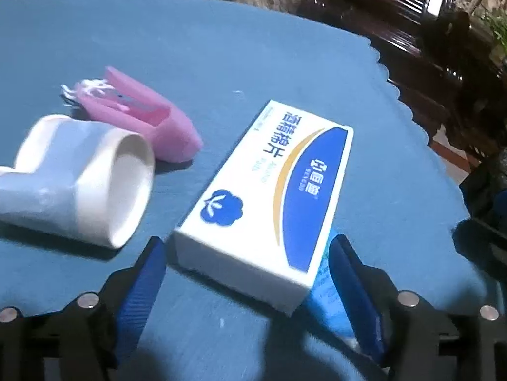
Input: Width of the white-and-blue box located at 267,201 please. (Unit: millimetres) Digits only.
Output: 53
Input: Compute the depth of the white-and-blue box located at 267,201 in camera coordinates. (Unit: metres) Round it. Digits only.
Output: 0.12
